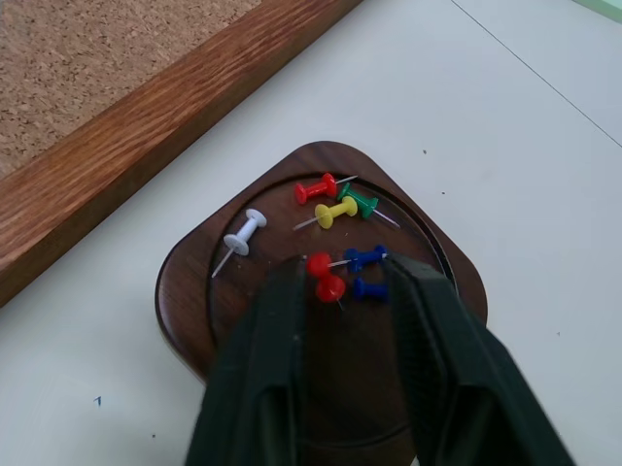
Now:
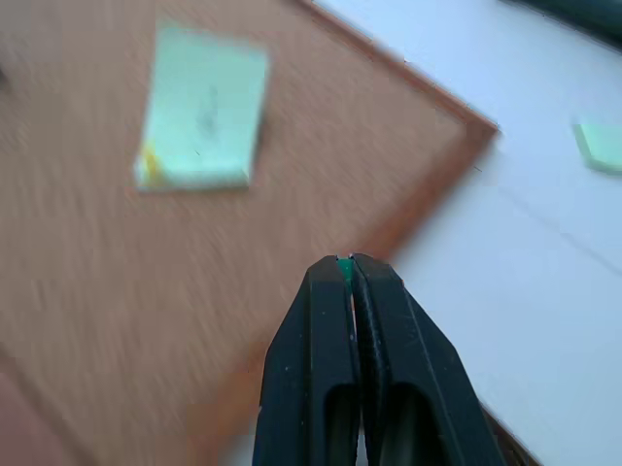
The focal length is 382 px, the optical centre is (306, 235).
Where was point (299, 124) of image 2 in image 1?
out of view
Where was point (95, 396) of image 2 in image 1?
out of view
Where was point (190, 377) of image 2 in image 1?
[30, 133]
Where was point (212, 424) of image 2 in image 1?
[62, 184]
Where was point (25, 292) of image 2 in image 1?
out of view
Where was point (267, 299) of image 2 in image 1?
[139, 58]
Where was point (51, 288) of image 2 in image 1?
out of view
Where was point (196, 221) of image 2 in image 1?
out of view
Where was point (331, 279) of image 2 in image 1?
on the gripper
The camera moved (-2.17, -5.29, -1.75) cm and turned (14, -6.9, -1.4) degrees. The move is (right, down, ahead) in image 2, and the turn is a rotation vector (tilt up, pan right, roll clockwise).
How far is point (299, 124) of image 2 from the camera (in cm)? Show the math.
Same point in image 1: out of view, so can't triangulate
Depth ≈ 21.6 cm
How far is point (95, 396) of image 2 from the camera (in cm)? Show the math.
Same point in image 1: out of view, so can't triangulate
Depth ≈ 12.3 cm
